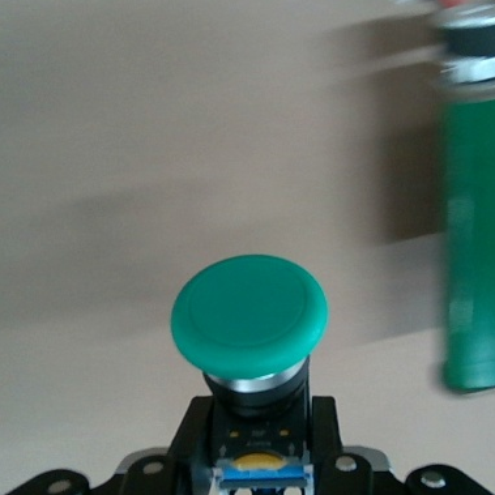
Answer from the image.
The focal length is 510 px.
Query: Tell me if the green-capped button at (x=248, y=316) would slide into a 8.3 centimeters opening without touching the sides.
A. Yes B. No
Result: A.
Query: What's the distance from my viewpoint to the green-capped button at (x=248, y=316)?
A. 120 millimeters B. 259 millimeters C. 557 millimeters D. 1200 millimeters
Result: A.
